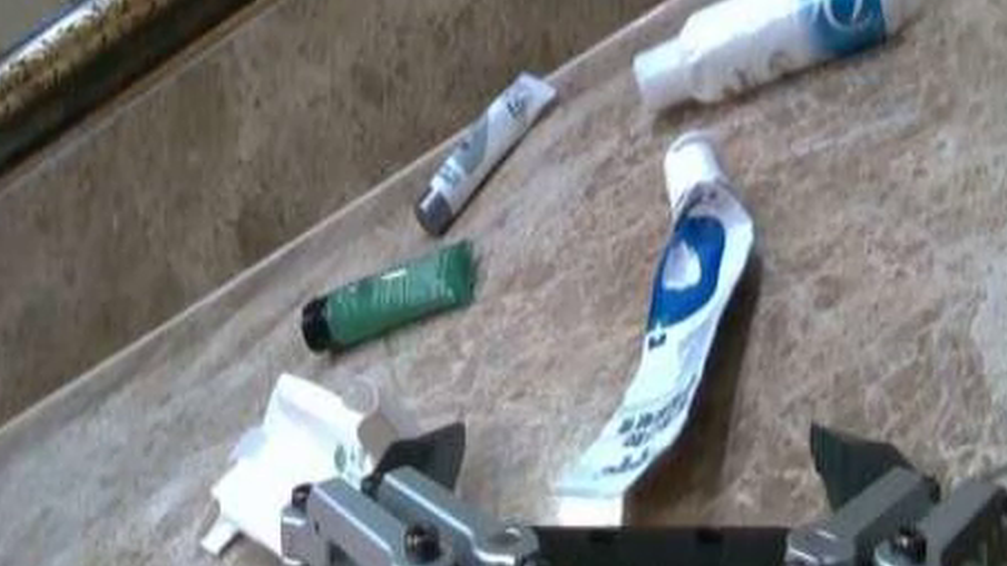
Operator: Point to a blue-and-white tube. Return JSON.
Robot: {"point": [673, 324]}
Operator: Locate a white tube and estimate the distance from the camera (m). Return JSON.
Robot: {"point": [763, 32], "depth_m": 0.377}
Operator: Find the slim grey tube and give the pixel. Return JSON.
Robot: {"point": [486, 152]}
